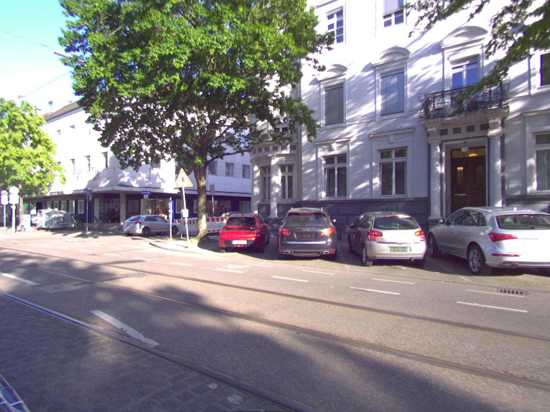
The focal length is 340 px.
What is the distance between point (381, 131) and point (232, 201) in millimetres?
23351

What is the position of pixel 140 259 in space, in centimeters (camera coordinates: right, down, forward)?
(-506, 196, 1268)

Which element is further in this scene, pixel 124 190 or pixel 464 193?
pixel 124 190

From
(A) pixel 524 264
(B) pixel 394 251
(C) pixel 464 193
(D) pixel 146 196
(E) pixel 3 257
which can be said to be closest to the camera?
(A) pixel 524 264

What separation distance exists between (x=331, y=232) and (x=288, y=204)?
9.18 m

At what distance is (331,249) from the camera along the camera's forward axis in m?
10.5

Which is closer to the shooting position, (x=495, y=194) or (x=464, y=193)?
(x=495, y=194)

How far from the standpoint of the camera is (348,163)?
19.6 meters

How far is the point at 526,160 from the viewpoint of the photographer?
1299cm

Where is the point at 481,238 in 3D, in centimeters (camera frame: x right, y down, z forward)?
(505, 78, 867)

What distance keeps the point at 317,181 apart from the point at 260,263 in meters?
7.45

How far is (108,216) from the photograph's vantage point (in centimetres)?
3171

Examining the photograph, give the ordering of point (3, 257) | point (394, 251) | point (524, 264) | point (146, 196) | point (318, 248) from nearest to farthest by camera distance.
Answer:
point (524, 264) < point (394, 251) < point (318, 248) < point (3, 257) < point (146, 196)

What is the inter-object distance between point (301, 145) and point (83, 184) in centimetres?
2359

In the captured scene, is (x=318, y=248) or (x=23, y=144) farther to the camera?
(x=23, y=144)

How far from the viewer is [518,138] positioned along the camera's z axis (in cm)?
1309

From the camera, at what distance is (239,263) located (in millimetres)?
11835

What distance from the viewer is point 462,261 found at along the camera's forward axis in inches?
379

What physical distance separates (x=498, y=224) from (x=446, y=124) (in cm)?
655

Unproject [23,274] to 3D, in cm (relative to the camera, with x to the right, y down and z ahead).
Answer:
(-676, 178, 891)

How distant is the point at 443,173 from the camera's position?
14311 millimetres

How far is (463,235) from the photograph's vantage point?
30.7 feet

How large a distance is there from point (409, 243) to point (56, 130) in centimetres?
3844
